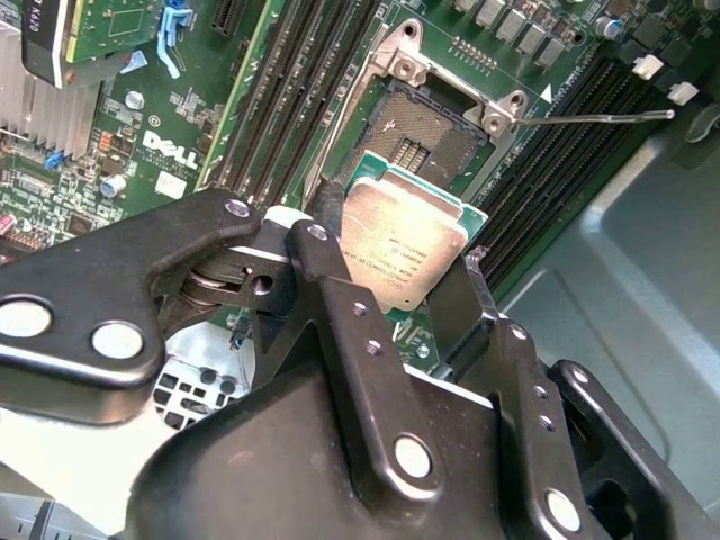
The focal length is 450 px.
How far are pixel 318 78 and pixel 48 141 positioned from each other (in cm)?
12.3

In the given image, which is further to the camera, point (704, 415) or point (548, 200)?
point (548, 200)

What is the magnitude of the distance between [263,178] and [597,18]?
0.516 feet

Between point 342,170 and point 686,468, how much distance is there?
170mm

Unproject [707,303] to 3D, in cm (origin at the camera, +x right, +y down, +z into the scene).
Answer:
(12.1, 1.2, 15.3)

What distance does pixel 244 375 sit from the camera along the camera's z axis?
0.311m

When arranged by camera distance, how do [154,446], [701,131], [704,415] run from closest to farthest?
[154,446]
[704,415]
[701,131]

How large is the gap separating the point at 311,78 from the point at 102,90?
0.093 meters

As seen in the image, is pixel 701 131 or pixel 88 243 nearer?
pixel 88 243

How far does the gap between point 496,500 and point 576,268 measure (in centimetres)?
16.8

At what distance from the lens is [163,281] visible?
0.080 meters

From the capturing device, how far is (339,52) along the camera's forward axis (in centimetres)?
18.4

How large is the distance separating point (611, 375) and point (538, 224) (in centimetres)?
8.4

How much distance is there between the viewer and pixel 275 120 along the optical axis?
0.199 m

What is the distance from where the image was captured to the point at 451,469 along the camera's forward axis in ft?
0.236

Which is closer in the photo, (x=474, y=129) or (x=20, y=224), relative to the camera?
(x=474, y=129)

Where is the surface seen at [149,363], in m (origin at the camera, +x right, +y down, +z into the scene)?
(-0.028, 0.013, 0.060)

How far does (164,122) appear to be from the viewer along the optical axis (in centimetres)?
20.2

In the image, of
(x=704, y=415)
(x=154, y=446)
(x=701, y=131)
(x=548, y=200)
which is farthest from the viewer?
(x=548, y=200)

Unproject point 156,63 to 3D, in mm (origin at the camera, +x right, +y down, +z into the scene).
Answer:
(-86, -87, 189)

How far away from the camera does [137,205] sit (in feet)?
0.739

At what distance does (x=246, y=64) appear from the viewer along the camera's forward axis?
0.160 metres

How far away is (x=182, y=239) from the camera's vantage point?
8.4 centimetres
